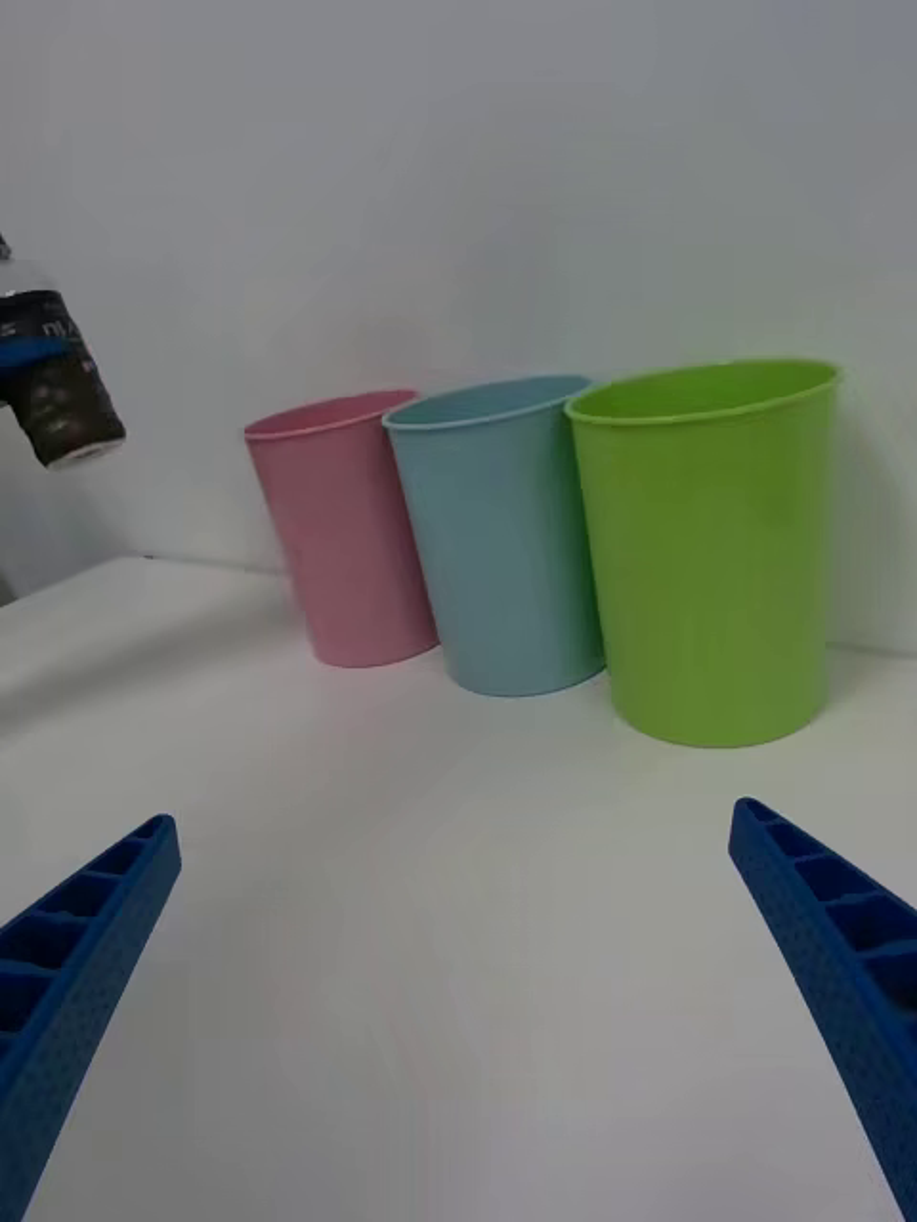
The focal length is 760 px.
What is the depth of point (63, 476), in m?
1.180
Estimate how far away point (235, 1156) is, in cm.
32.4
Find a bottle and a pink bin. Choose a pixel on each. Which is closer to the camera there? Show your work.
Bottle: pixel (54, 382), depth ≈ 45.9 cm
Pink bin: pixel (346, 526), depth ≈ 61.8 cm
Comparison: 45.9 < 61.8
Closer to the camera: bottle
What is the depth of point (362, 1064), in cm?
34.8
